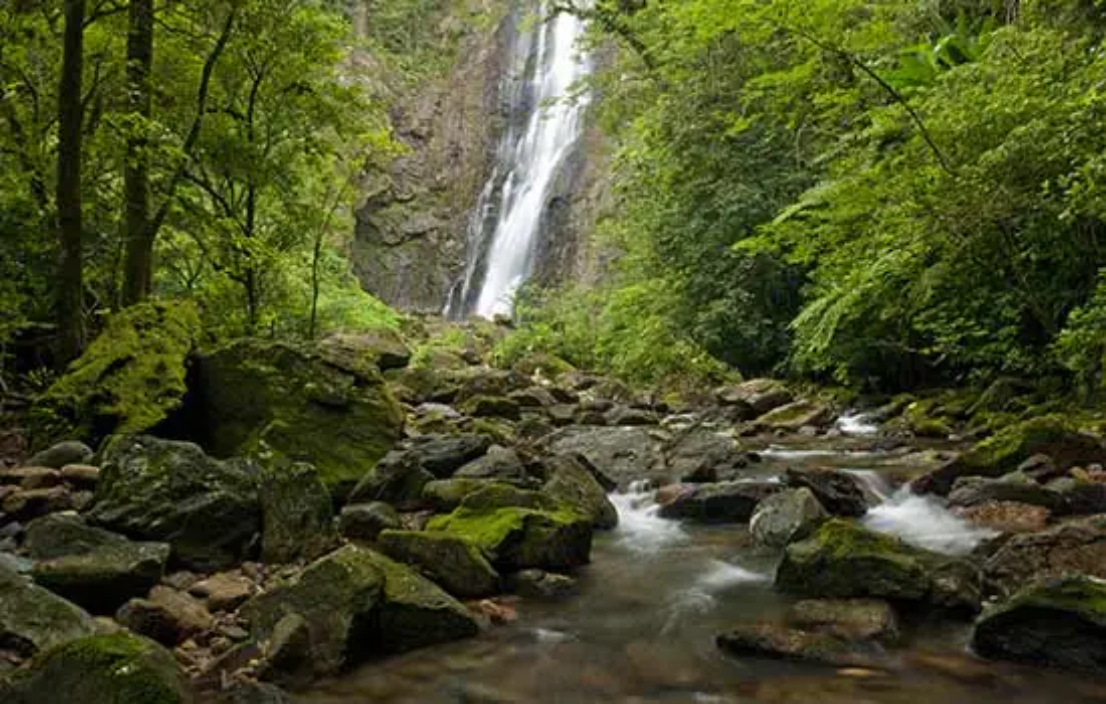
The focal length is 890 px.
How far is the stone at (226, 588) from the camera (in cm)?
471.9
